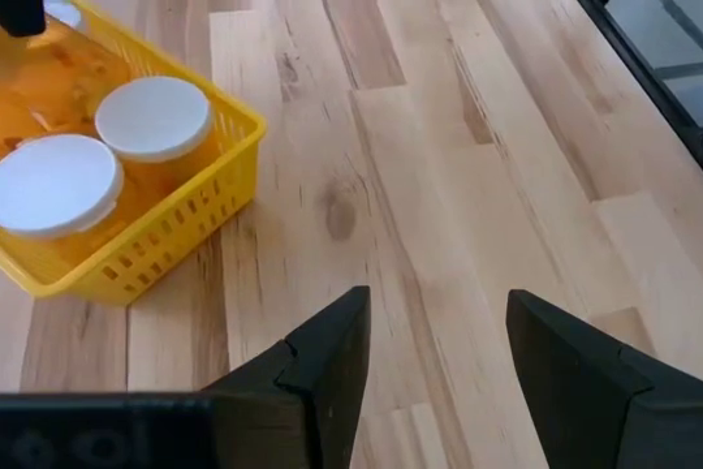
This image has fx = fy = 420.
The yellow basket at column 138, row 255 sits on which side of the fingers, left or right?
left
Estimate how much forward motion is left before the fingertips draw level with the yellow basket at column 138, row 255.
6.9 cm
